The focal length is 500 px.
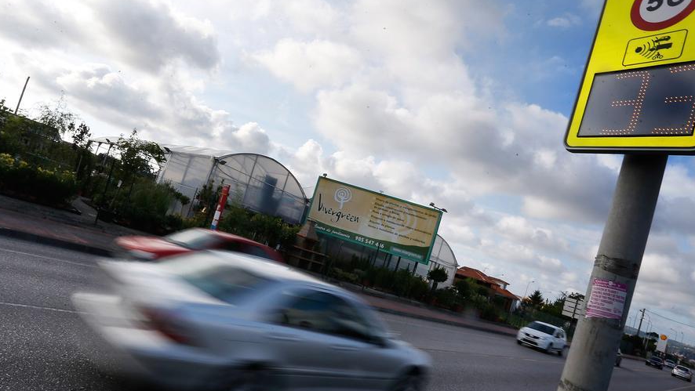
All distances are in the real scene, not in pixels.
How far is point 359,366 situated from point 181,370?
88.7 inches

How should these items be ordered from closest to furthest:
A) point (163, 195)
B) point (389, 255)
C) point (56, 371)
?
point (56, 371), point (163, 195), point (389, 255)

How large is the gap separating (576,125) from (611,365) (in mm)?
2005

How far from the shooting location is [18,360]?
15.2 ft

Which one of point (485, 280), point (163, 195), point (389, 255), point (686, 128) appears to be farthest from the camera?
point (485, 280)

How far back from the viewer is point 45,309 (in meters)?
6.55

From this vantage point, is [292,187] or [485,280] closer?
[292,187]

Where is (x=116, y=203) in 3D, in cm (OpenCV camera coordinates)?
(-928, 33, 1996)

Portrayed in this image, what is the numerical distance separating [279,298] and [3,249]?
8.47 metres

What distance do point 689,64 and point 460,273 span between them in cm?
6126

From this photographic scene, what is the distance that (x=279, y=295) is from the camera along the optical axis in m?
4.85

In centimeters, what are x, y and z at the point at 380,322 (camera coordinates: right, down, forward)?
(41, 159, 624)

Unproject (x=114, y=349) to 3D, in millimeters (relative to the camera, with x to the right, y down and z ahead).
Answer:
(-2379, 1577, 5021)

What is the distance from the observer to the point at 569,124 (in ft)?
14.9

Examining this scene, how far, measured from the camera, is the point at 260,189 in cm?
3015

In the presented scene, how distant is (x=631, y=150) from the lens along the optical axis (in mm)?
3906

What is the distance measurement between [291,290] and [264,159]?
1008 inches

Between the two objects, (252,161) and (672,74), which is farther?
(252,161)

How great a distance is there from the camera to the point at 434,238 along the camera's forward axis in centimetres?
3299

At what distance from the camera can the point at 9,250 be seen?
10.4 m

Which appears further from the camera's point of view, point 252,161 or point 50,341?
point 252,161

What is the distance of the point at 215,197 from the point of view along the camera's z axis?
2661 centimetres

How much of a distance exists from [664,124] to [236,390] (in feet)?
13.4
